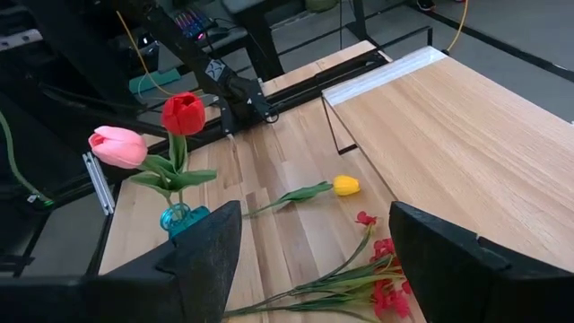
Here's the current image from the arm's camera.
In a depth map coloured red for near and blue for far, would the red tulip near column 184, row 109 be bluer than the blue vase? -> no
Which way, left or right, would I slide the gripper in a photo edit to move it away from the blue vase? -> right
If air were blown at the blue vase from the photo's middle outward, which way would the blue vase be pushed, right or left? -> left
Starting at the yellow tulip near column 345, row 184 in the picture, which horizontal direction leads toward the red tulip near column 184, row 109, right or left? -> left
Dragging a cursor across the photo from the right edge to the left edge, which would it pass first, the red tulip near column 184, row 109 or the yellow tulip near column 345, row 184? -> the yellow tulip
